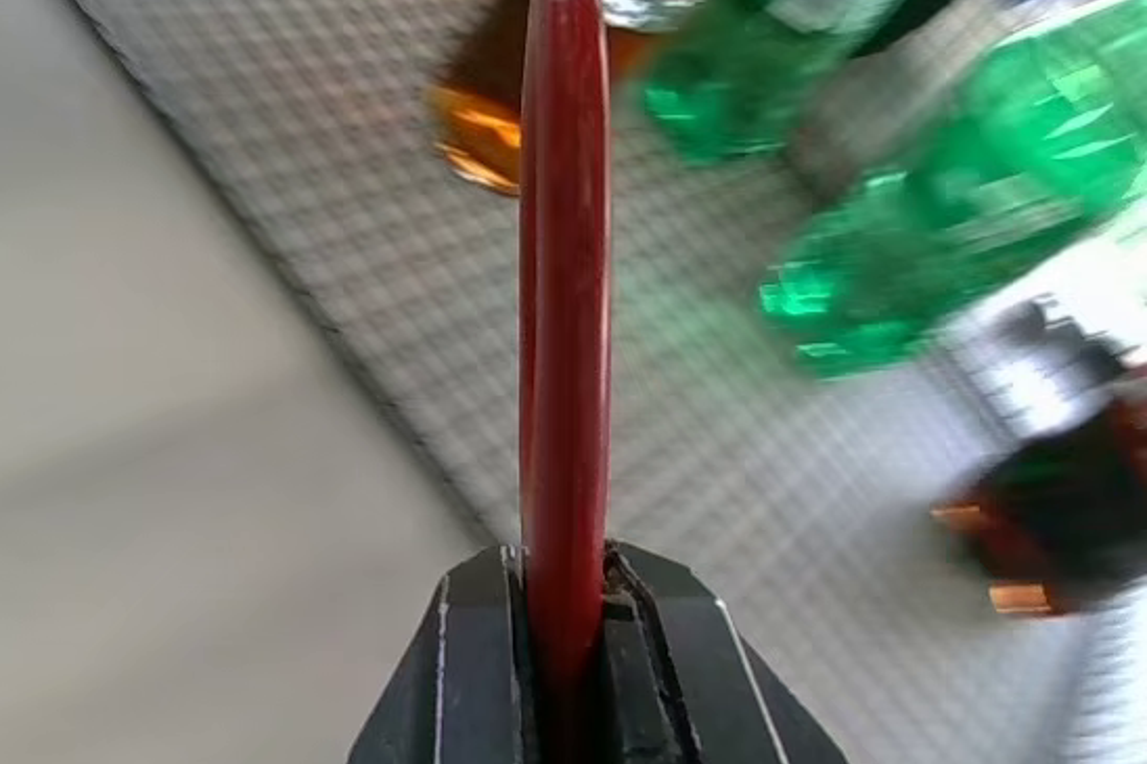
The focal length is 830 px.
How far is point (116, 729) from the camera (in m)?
0.15
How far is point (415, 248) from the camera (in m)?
0.24
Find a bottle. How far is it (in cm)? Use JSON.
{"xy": [1032, 155], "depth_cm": 20.9}
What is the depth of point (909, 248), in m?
0.24
